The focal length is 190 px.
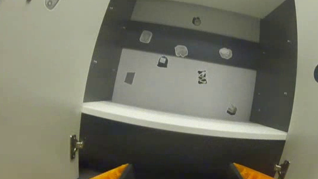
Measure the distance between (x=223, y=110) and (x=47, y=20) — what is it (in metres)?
0.596

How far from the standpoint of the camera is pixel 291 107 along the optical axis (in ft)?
1.214

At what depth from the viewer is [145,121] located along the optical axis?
38.3cm

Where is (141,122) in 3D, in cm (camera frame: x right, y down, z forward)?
(-3.7, 7.6, 38.3)

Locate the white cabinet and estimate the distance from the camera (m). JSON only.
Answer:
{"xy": [184, 126], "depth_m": 0.380}

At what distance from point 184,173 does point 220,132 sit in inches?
11.49

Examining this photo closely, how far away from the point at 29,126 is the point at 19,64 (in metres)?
0.097

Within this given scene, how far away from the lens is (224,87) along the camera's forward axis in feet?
2.064

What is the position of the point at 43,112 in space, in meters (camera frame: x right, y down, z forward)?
(-0.176, 0.043, 0.250)

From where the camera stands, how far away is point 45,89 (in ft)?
0.811

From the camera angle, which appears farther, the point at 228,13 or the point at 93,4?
the point at 228,13

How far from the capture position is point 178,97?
0.641 m

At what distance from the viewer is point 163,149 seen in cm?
61.9

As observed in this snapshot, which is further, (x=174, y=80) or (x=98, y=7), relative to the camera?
(x=174, y=80)

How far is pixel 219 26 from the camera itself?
24.59 inches

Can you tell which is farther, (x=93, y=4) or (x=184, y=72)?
(x=184, y=72)

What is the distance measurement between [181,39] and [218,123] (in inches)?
13.51

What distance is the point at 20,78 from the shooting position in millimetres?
187
